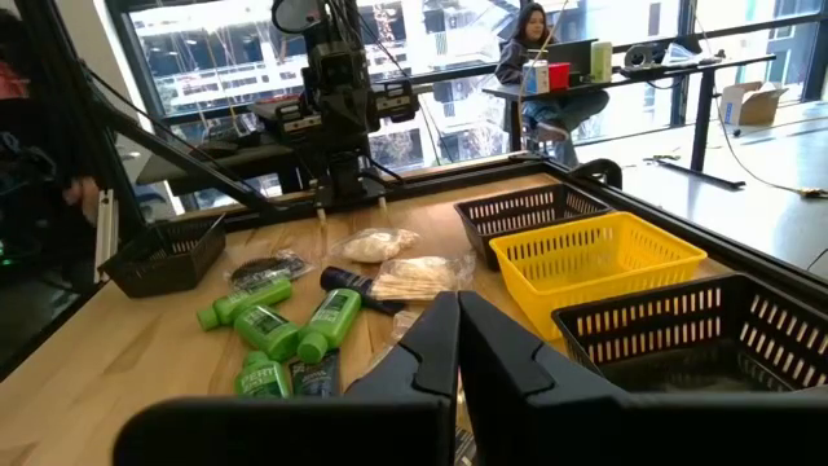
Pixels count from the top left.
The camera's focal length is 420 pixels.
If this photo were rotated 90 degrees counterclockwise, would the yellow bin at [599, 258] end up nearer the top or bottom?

top

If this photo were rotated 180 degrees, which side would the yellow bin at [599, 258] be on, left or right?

left

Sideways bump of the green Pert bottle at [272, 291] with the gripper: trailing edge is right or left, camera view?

right

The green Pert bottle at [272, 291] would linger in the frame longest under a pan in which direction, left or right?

left

